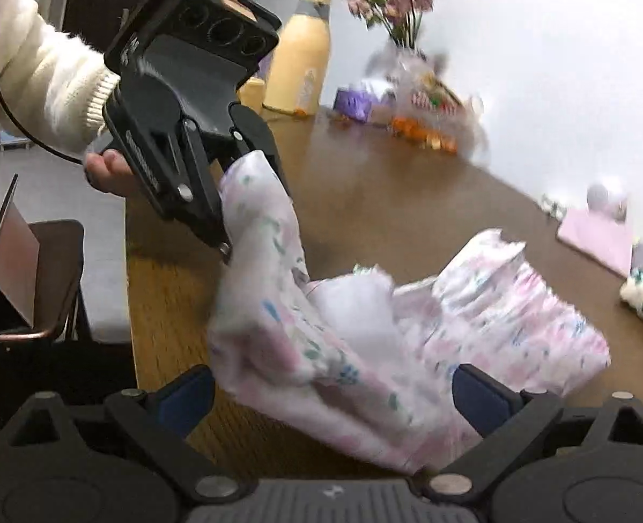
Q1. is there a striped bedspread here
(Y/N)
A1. N

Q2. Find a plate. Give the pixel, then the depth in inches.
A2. no plate in this image

